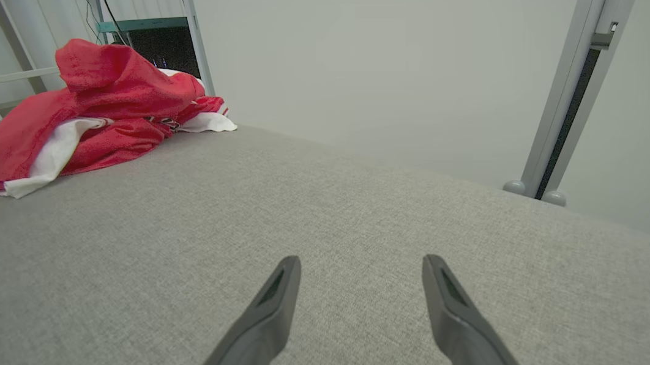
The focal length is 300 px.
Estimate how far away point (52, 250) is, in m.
0.201
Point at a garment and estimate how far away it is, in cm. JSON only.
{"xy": [119, 91], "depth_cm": 31.8}
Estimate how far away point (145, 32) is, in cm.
166.5
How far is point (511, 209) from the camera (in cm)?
25.1
